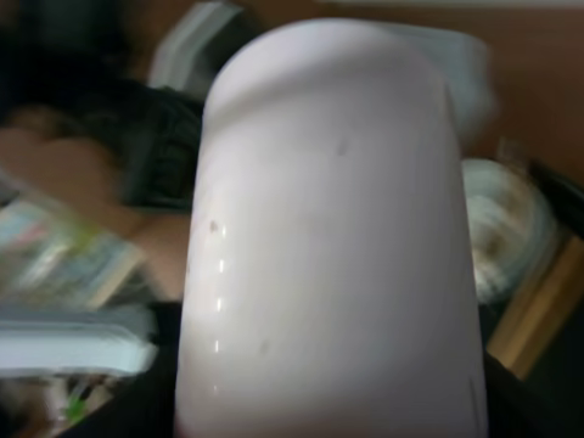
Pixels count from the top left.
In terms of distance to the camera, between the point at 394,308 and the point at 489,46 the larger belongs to the point at 489,46.
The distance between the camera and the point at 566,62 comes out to 20 inches.
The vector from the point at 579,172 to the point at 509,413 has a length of 19 inches.
